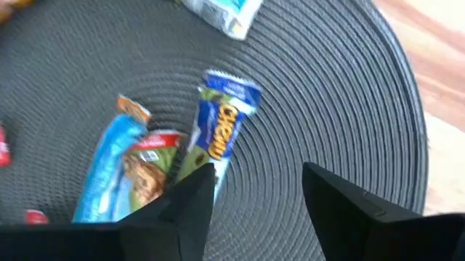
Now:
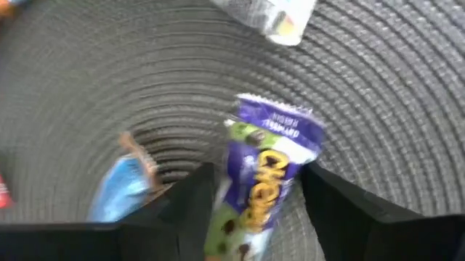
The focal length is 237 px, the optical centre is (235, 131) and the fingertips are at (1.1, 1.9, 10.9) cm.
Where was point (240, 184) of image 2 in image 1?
[207, 128]
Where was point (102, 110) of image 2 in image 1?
[100, 83]
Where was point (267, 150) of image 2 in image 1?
[224, 104]
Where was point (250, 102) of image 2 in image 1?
[214, 76]
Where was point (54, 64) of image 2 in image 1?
[59, 46]
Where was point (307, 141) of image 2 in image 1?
[250, 100]
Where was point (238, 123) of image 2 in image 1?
[206, 89]
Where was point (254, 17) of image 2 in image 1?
[217, 21]
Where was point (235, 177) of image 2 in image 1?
[204, 124]
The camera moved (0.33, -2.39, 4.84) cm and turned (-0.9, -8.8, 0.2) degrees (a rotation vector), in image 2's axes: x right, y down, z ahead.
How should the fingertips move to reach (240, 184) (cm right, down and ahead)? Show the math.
Match in image 1: (207, 128)
Lens distortion: small
Without the rotation = (207, 128) rotated by (0.9, 8.8, -0.2) degrees = (244, 124)
Parallax in y = 124 − 184 = -60 px
Pixels from centre = 124 − 131 = -7 px
Depth = (focal length × move down − pixels from centre × move ahead) ÷ parallax = (237 × (-2.39) − (-7) × 4.84) ÷ (-60) = (-566.43 − (-33.88)) ÷ (-60) = -532.55 ÷ (-60) = 8.9 cm
Right of the camera = (x − centre x) × depth ÷ focal length = (240 − 235) × 8.9 ÷ 237 = 0.2 cm
Down from the camera = (y − centre y) × depth ÷ focal length = (184 − 131) × 8.9 ÷ 237 = 2.0 cm
Offset = (right, down, depth) − fingertips = (0.2, 2.0, 8.9) − (1.1, 1.9, 10.9) = (-0.9, 0.1, -2.0) cm
If I closed now, would that point be between the fingertips? yes
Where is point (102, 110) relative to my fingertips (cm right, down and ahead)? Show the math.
Match in image 1: (100, 83)
Lens distortion: small
Without the rotation = (100, 83) rotated by (0.9, 8.8, -0.2) degrees = (144, 83)
Parallax in x = 144 − 102 = 42 px
Pixels from centre = 144 − 235 = -91 px
Depth = (focal length × move right − pixels from centre × move ahead) ÷ parallax = (237 × 0.33 − (-91) × 4.84) ÷ 42 = (78.21 − (-440.44)) ÷ 42 = 518.65 ÷ 42 = 12.3 cm
Right of the camera = (x − centre x) × depth ÷ focal length = (102 − 235) × 12.3 ÷ 237 = -6.9 cm
Down from the camera = (y − centre y) × depth ÷ focal length = (110 − 131) × 12.3 ÷ 237 = -1.1 cm
Offset = (right, down, depth) − fingertips = (-6.9, -1.1, 12.3) − (1.1, 1.9, 10.9) = (-8.0, -3.0, 1.4) cm
If I closed now, would that point be between the fingertips? no
